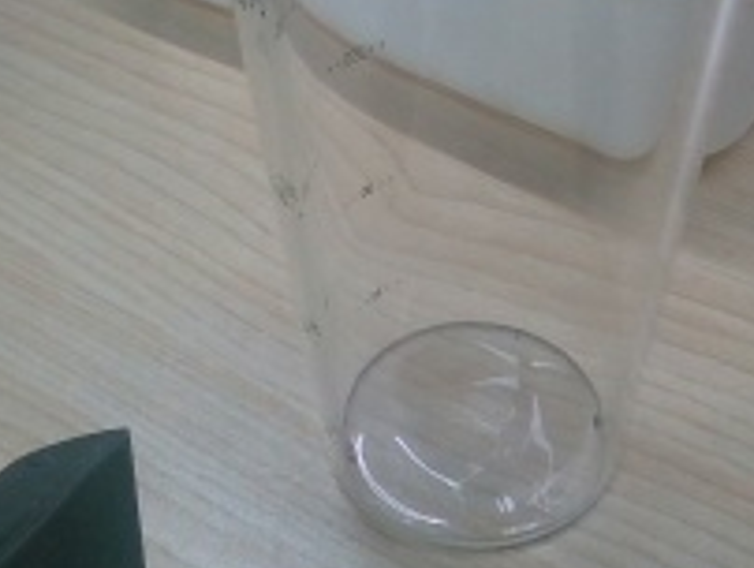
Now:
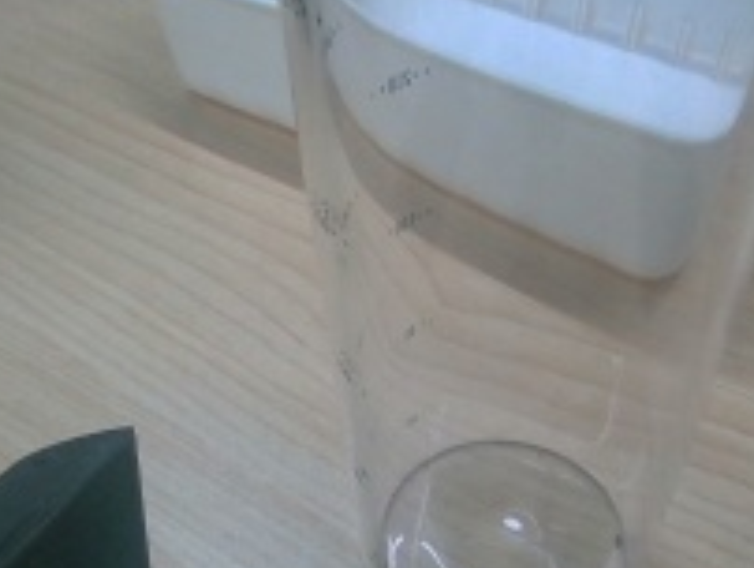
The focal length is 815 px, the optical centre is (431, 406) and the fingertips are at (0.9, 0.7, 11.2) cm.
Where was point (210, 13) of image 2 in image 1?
out of view
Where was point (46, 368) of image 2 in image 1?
out of view
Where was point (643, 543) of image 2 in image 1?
[620, 423]
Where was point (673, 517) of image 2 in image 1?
[653, 397]
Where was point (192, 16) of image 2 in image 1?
out of view
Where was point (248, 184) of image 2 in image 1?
[213, 76]
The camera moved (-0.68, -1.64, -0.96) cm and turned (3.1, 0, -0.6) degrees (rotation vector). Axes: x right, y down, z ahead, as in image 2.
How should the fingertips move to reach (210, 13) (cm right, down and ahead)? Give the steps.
Match in image 1: out of view, so can't triangulate
Depth by eye: about 24.9 cm
Right of the camera = (x - centre x) * depth / focal length = (210 - 431) * 24.9 / 815 = -6.8 cm
Down from the camera = (y - centre y) * depth / focal length = (13 - 406) * 24.9 / 815 = -12.0 cm
From the fingertips = (right, down, depth) - fingertips = (-6.8, -12.0, 24.9) - (0.9, 0.7, 11.2) = (-7.7, -12.7, 13.7) cm
Between the fingers? no
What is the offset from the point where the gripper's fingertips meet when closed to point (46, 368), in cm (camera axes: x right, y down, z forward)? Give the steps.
Match in image 1: out of view, so can't triangulate
Depth by eye: about 21.1 cm
Right of the camera = (x - centre x) * depth / focal length = (46 - 431) * 21.1 / 815 = -10.0 cm
Down from the camera = (y - centre y) * depth / focal length = (368 - 406) * 21.1 / 815 = -1.0 cm
From the fingertips = (right, down, depth) - fingertips = (-10.0, -1.0, 21.1) - (0.9, 0.7, 11.2) = (-10.9, -1.7, 9.9) cm
Between the fingers? no
